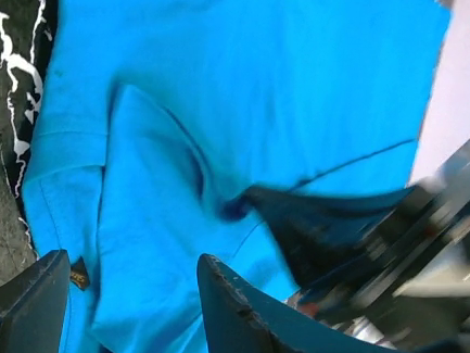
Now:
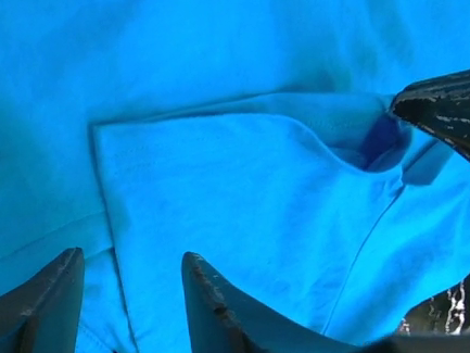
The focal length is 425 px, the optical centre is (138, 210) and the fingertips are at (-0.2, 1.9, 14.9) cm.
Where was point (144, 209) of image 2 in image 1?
[131, 153]
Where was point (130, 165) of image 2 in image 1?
[133, 120]
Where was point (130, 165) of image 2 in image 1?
[133, 120]
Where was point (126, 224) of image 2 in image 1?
[118, 159]
